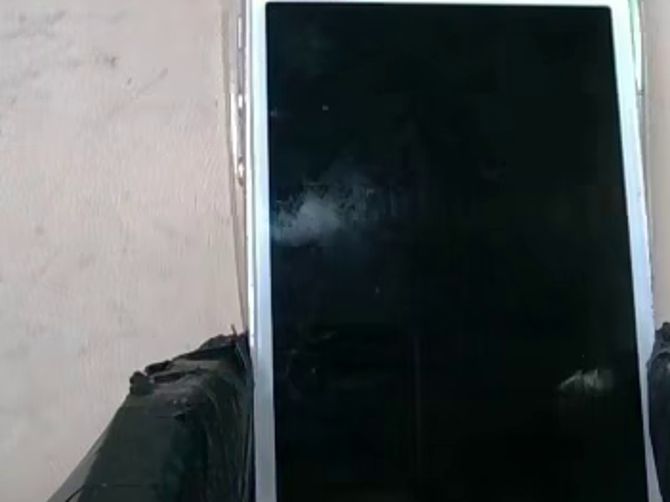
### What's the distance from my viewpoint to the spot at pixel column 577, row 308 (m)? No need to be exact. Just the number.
0.10

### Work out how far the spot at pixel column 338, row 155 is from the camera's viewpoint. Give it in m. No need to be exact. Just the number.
0.10

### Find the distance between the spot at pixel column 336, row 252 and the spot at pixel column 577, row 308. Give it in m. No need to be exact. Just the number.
0.03

